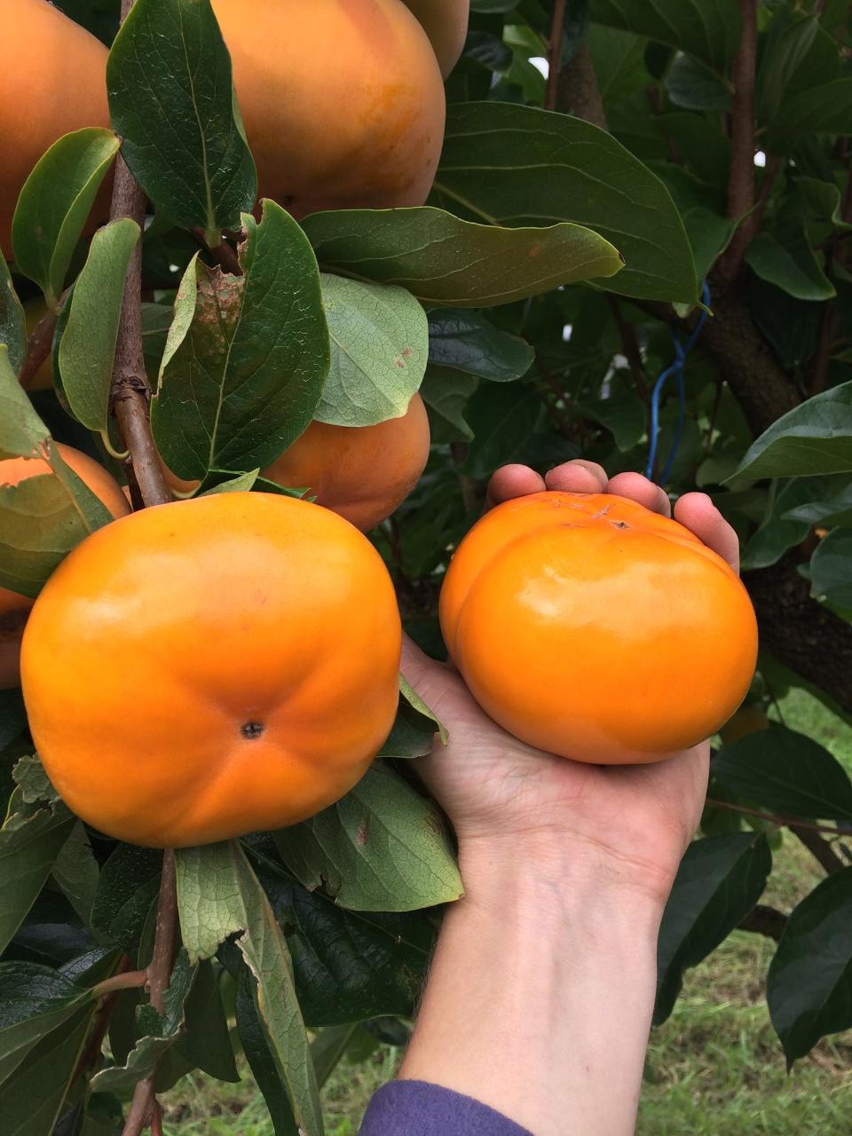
- longest extent of the green leaf near x=457, y=255: 4.3 inches
